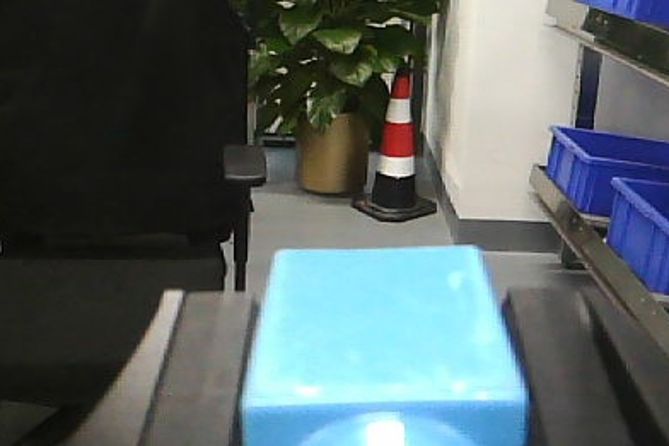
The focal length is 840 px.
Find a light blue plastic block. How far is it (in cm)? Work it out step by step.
Position in the image: (386, 402)
Edges: (241, 403), (526, 403)
Size in the image = 526 - 241 = 285 px
Actual size ≈ 2.8 cm
Depth = focal length * actual size / size in the image = 840 * 2.8 / 285 = 8.3 cm
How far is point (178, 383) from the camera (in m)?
0.09
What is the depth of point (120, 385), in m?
0.09
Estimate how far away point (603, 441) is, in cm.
8.3
